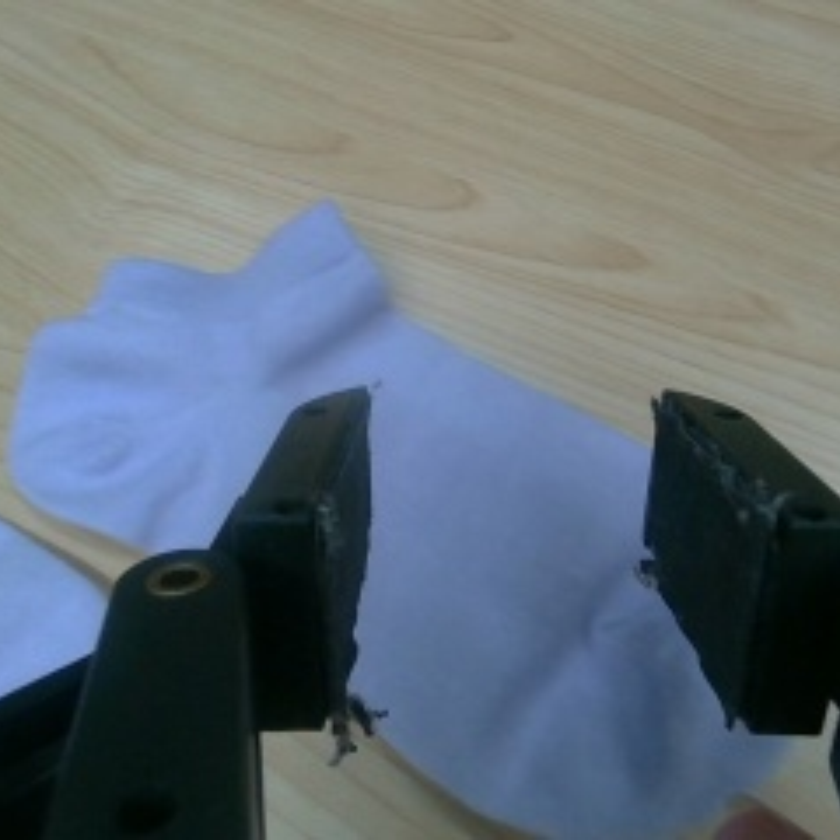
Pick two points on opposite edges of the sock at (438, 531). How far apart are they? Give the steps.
Real size: about 19.0 cm
Edges: (100, 296), (772, 764)
Size in the image = sqrt((772 - 100)^2 + (764 - 296)^2) = 819 px
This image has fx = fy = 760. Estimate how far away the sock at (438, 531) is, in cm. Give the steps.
Depth = focal length * real size / size in the image = 760 * 19.0 / 819 = 17.6 cm
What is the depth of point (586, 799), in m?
0.152
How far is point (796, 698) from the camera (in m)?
0.075
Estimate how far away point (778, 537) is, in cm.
7.1
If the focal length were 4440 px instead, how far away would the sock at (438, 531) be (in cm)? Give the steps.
Depth = focal length * real size / size in the image = 4440 * 19.0 / 819 = 103.0 cm
